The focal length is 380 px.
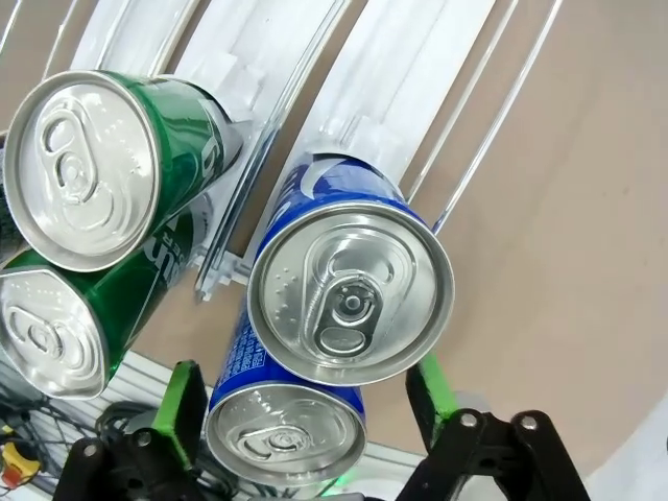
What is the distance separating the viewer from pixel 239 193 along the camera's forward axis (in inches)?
8.29

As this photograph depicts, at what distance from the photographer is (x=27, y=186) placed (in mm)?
74

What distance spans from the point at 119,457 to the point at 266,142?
16.8 cm

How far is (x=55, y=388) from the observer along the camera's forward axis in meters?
0.10

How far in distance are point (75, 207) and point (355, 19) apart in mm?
173

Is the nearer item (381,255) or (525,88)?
(381,255)

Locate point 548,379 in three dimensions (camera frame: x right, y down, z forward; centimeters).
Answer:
(19.4, 10.9, 29.6)

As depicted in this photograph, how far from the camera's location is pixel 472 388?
0.953ft

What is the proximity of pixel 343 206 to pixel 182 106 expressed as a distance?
2.25 inches

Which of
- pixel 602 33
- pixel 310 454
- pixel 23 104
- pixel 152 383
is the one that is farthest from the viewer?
pixel 152 383

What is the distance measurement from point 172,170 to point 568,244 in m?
0.27

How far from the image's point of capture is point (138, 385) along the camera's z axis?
0.45 metres

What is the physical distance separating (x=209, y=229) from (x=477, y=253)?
0.17 metres

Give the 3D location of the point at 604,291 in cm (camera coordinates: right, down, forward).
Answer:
(22.9, 2.8, 26.5)

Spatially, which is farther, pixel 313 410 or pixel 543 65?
pixel 543 65

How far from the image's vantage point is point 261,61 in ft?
0.60

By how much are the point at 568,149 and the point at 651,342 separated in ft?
0.83

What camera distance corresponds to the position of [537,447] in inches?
3.10

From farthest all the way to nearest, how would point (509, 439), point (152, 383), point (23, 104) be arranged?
1. point (152, 383)
2. point (509, 439)
3. point (23, 104)

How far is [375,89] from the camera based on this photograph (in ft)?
0.64

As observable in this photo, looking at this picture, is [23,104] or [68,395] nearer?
[23,104]

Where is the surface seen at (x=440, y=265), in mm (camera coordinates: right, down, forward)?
(26, 2, 91)

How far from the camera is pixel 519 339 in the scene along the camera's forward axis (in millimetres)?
275
